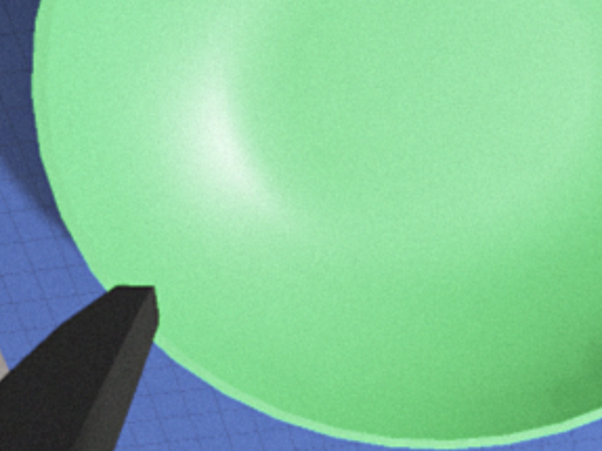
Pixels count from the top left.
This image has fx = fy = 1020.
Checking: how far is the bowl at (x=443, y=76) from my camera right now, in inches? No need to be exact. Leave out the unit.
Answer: 10
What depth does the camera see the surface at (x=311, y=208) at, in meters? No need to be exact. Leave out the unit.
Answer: 0.28
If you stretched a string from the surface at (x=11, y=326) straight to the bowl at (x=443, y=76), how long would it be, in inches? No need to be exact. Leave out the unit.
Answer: 6
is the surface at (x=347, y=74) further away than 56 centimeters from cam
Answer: No.
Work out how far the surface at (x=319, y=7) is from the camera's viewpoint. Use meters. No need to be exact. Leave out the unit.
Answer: 0.25
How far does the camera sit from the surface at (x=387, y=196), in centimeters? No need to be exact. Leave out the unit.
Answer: 27
